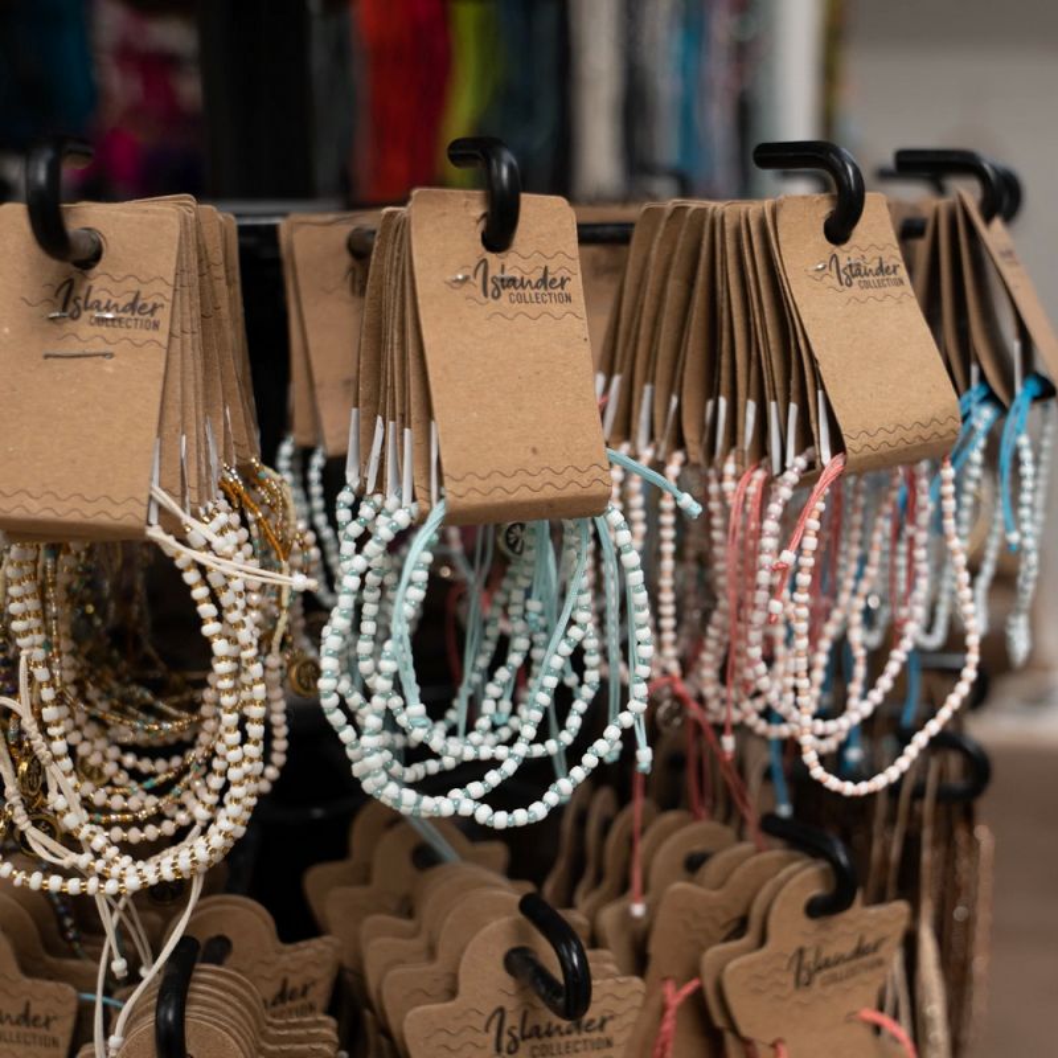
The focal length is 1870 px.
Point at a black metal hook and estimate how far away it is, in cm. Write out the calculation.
Position in the image: (50, 199)
Edges: (45, 142), (70, 263)
Size in pixels = √((70 - 45)² + (263 - 142)²) = 124 px
Physical size ≈ 2.3 cm
Distance = focal length × physical size / size in pixels = 1870 × 2.3 / 124 = 34.7 cm
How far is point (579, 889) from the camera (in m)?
0.475
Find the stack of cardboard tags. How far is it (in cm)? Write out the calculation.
Position in the image: (773, 340)
Edges: (616, 308), (947, 380)
Size in pixels = √((947 - 616)² + (380 - 308)²) = 339 px
Physical size ≈ 7.2 cm
Distance = focal length × physical size / size in pixels = 1870 × 7.2 / 339 = 39.7 cm
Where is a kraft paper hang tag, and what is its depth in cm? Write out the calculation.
Position in the image: (507, 361)
Edges: (475, 195), (538, 517)
Size in pixels = √((538 - 475)² + (517 - 195)²) = 328 px
Physical size ≈ 6.3 cm
Distance = focal length × physical size / size in pixels = 1870 × 6.3 / 328 = 35.9 cm
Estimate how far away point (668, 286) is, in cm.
41.1
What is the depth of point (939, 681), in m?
0.521
